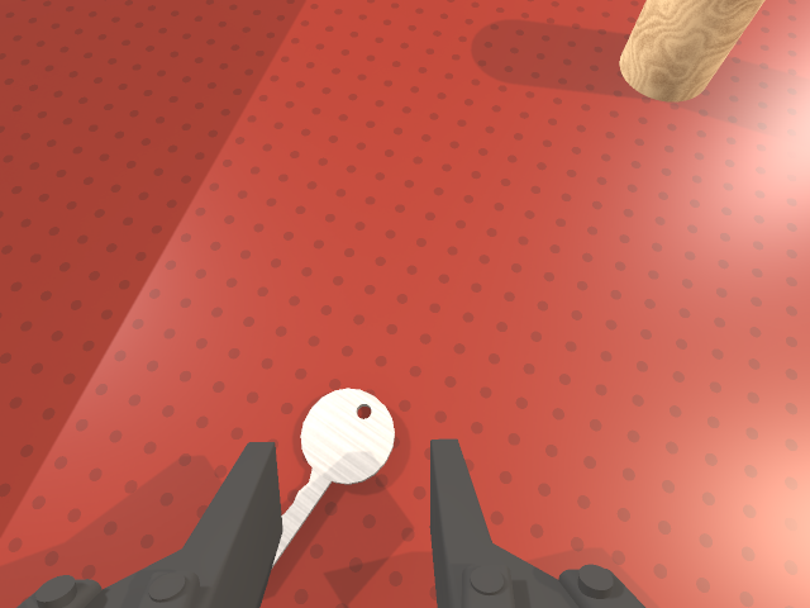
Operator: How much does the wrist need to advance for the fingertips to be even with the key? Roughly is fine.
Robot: Moving straight along its axis, the tool tip reaches the level of the key after 2 centimeters.
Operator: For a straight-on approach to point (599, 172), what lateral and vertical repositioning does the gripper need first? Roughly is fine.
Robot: Relative to where the gripper currently aims, point (599, 172) lies 8 centimeters right and 6 centimeters up.
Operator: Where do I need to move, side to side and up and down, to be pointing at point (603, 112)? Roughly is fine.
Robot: Getting the TCP in line with point (603, 112) takes 8 centimeters right and 8 centimeters up.
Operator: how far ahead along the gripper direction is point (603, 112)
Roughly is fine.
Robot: Only counting the approach direction, point (603, 112) is forward of the fingertip plane by 9 centimeters.
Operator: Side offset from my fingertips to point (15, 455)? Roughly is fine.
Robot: The side offset from the fingertips to point (15, 455) works out to 9 centimeters left.
